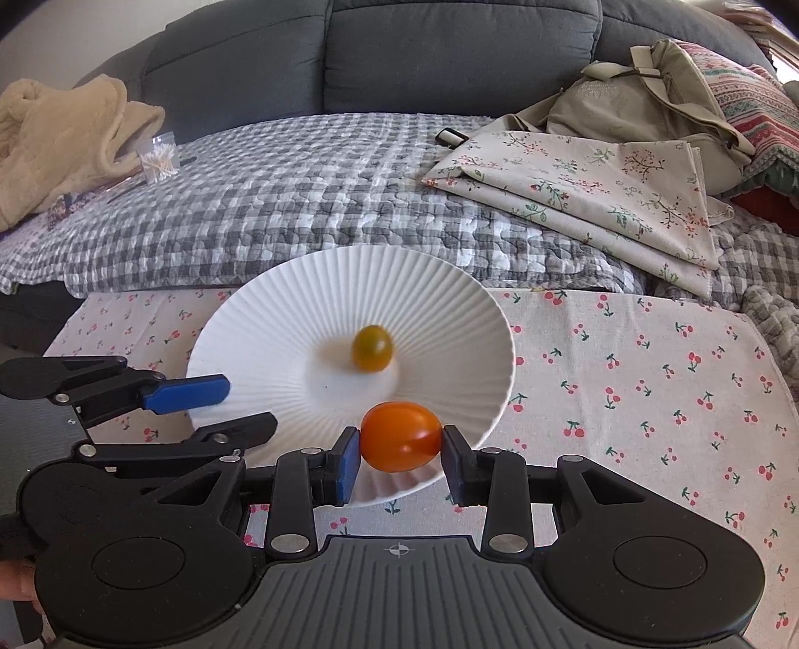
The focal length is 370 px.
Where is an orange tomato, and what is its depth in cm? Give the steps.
Position in the image: (400, 433)
Edges: (400, 402), (400, 471)
Apparent size = 471 - 402 = 69 px
Physical size ≈ 2.7 cm
Depth = focal length · physical size / apparent size = 370 · 2.7 / 69 = 14.5 cm
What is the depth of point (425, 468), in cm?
17.8
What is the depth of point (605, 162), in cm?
37.0
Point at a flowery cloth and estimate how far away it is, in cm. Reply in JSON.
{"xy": [636, 201], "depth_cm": 32.3}
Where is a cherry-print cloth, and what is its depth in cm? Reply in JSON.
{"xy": [669, 393], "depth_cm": 22.1}
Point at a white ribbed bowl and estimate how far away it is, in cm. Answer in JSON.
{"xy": [281, 339], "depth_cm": 27.2}
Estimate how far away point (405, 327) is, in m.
0.275
